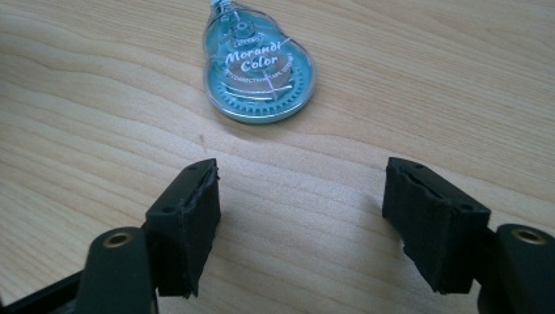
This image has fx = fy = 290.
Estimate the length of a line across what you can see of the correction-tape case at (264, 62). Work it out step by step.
True span ≈ 5.1 cm
Edges: (206, 62), (312, 62)
Span in the image = 312 - 206 = 106 px
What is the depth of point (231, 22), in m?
0.146
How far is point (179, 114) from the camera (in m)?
0.133
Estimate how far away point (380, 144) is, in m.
0.124
